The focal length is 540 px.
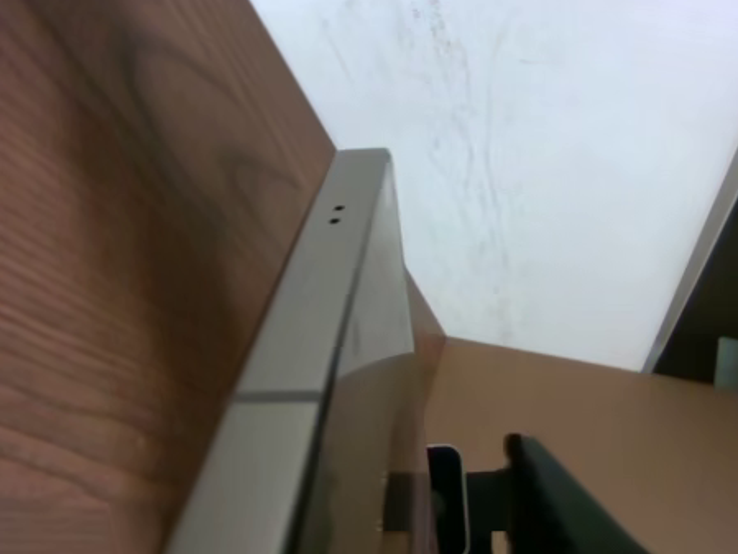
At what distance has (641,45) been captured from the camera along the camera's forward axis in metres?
0.324

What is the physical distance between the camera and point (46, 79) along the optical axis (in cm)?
28.7

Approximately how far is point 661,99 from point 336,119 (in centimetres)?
28.6

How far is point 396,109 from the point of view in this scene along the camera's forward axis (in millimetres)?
467

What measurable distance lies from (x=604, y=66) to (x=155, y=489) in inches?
17.27

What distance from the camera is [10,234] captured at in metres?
0.285

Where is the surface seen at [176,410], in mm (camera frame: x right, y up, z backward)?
(-141, -99, -413)

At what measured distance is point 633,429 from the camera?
80.6 centimetres

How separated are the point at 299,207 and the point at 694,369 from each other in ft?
2.324

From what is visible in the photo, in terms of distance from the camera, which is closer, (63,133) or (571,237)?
(63,133)

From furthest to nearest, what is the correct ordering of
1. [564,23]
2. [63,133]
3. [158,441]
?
1. [158,441]
2. [564,23]
3. [63,133]

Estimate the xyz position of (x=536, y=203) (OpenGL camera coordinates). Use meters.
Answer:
(0.172, 0.076, -0.531)

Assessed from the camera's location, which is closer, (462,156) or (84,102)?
(84,102)

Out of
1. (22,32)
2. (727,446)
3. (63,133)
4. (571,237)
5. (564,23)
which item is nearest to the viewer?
(22,32)

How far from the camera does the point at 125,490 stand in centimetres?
38.1

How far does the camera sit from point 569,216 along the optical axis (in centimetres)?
53.3

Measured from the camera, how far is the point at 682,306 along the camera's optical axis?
25.30 inches

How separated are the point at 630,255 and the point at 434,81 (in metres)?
0.306

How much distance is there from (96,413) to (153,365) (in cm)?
4.8

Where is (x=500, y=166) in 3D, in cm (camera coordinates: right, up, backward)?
(12.5, 10.4, -49.5)

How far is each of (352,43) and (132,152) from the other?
0.596 ft

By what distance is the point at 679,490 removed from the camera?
74.2 centimetres

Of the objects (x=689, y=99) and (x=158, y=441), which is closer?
(x=689, y=99)
